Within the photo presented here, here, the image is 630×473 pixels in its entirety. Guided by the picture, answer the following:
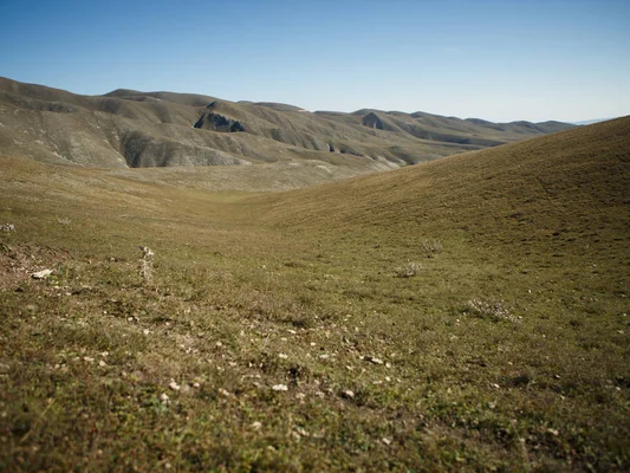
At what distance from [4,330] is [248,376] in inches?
277

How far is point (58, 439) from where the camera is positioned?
6015 millimetres

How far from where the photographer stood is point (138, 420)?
6.96m

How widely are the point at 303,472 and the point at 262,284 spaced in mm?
13100

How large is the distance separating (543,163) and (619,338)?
137ft

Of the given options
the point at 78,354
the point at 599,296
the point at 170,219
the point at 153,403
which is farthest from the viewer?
the point at 170,219

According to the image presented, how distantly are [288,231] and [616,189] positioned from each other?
38706 millimetres

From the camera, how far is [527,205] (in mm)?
38711

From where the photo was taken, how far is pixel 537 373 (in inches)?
443

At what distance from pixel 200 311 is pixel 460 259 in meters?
23.8

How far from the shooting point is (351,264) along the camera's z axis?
29.0 meters

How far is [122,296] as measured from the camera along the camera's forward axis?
45.5ft

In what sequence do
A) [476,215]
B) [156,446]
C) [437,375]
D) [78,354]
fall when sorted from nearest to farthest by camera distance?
[156,446]
[78,354]
[437,375]
[476,215]

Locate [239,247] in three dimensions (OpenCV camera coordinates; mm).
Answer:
(-7494, 1113, 32737)

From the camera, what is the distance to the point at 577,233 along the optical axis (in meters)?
30.6

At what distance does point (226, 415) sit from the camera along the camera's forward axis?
25.0 feet

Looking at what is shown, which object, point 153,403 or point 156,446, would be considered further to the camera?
point 153,403

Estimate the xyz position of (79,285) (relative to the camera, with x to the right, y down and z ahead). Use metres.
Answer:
(-10.25, 2.14, 14.38)

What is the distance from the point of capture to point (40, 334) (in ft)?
31.5

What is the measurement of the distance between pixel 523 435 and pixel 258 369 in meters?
7.11

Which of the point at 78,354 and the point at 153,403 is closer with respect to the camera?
the point at 153,403

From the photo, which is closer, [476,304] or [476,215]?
[476,304]

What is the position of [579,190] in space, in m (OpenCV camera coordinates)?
(30.27, -5.20, 38.15)
